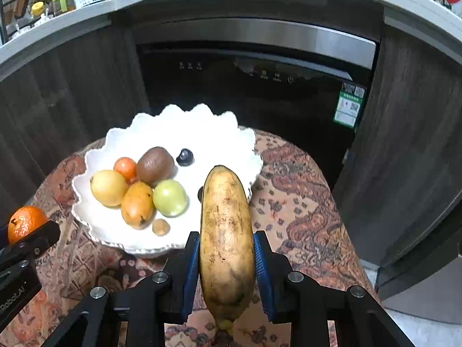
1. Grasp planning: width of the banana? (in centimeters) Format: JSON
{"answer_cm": 2.8}
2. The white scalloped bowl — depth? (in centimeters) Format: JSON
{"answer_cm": 35.7}
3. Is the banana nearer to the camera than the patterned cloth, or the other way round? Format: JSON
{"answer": "banana"}
